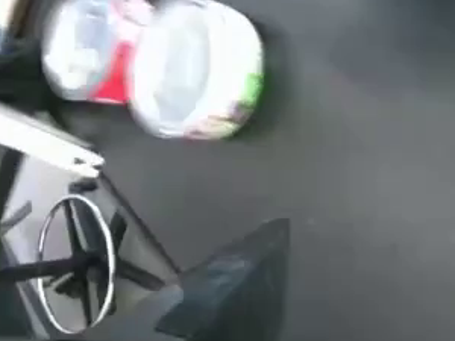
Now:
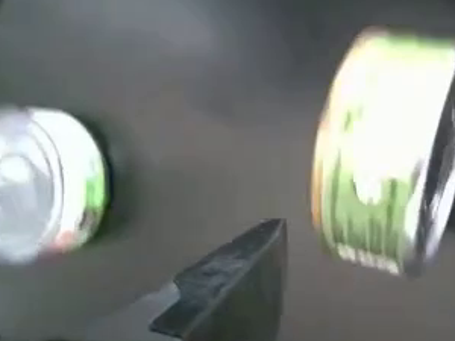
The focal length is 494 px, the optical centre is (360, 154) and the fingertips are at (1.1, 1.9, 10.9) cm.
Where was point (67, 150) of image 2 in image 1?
[232, 46]
